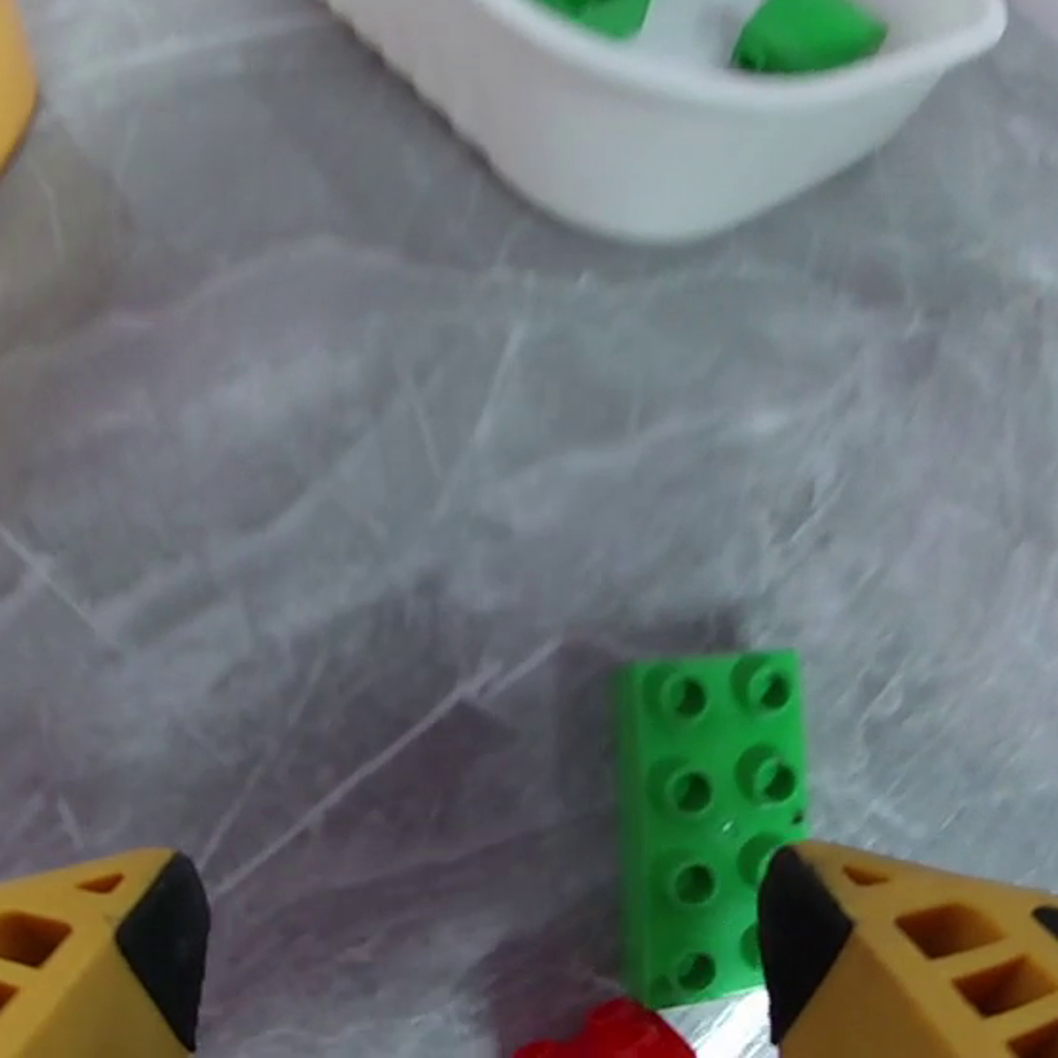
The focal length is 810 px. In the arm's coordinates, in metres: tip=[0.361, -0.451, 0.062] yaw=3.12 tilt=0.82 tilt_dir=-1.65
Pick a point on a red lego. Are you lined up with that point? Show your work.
Red lego: at (607, 1034)
Where the gripper would land, going straight down: (480, 850)
Gap right in the image ≈ 0.022 m
Gap up in the image ≈ -0.035 m
Image right, in the arm's axes = (cos(yaw), sin(yaw)) = (cos(3.12), sin(3.12)) = (-1.000, 0.022)
Image up, in the arm's axes = (-sin(yaw), cos(yaw)) = (-0.022, -1.000)
Move = gap right × image right + gap up × image up = 0.022 × (-1.000, 0.022) + (-0.035) × (-0.022, -1.000) = (-0.021, 0.035) m
Goal = tip + move = (0.361, -0.451) + (-0.021, 0.035) = (0.340, -0.416) m
Distance to move = √((-0.021)² + 0.035²) = 0.041 m
Lined up (within 0.02 m)? 0.041 ≥ 0.02, so no
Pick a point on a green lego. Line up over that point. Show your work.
Green lego: at (705, 815)
Where the gripper would land, going straight down: (480, 850)
Gap right in the image ≈ 0.037 m
Gap up in the image ≈ 0.007 m
Image right, in the arm's axes = (cos(yaw), sin(yaw)) = (cos(3.12), sin(3.12)) = (-1.000, 0.022)
Image up, in the arm's axes = (-sin(yaw), cos(yaw)) = (-0.022, -1.000)
Move = gap right × image right + gap up × image up = 0.037 × (-1.000, 0.022) + 0.007 × (-0.022, -1.000) = (-0.037, -0.006) m
Goal = tip + move = (0.361, -0.451) + (-0.037, -0.006) = (0.324, -0.457) m
Distance to move = √((-0.037)² + (-0.006)²) = 0.037 m
Already lined up (within 0.02 m)? 0.037 ≥ 0.02, so no
